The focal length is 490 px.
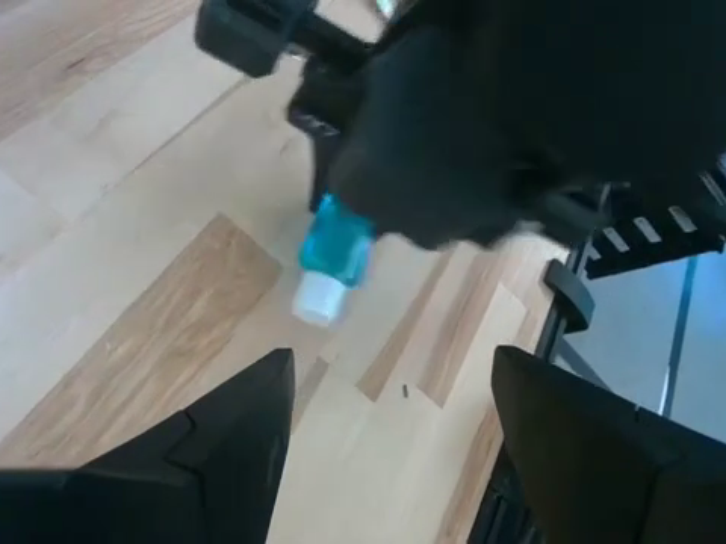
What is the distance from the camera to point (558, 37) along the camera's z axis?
85 millimetres

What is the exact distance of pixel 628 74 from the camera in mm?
87

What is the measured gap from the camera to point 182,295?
235mm

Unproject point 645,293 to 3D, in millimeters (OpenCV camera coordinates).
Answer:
(1255, 98, 2185)

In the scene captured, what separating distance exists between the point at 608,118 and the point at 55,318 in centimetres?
21.3

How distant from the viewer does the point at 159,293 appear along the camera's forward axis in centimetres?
22.9

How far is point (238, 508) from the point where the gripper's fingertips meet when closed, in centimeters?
5.1

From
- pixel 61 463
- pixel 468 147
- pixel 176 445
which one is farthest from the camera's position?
pixel 61 463

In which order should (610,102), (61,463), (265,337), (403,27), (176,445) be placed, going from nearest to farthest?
(176,445), (610,102), (403,27), (61,463), (265,337)

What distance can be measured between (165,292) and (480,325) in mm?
208

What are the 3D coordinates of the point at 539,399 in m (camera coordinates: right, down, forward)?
(0.031, 0.022, 0.086)

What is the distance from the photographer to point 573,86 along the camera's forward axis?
0.092m

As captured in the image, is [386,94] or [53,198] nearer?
[386,94]

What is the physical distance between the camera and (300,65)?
1.023ft

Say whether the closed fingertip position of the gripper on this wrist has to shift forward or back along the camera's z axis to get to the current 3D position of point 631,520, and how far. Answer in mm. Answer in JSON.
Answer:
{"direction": "back", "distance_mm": 46}

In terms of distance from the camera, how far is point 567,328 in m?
0.403

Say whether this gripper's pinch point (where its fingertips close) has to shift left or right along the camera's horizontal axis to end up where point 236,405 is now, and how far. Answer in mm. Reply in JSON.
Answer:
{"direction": "left", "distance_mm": 28}

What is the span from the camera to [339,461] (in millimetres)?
257

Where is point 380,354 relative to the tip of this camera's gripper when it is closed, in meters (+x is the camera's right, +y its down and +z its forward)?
(0.002, 0.029, 0.180)

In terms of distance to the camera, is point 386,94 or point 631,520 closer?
point 631,520

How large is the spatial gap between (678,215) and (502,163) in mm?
588

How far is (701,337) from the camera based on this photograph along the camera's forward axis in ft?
7.777

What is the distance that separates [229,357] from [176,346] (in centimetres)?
2.6

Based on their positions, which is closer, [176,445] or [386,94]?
[176,445]

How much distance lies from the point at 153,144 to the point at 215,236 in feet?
0.182

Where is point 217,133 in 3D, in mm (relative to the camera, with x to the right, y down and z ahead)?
(-80, -76, 267)

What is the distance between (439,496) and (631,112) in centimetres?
25.2
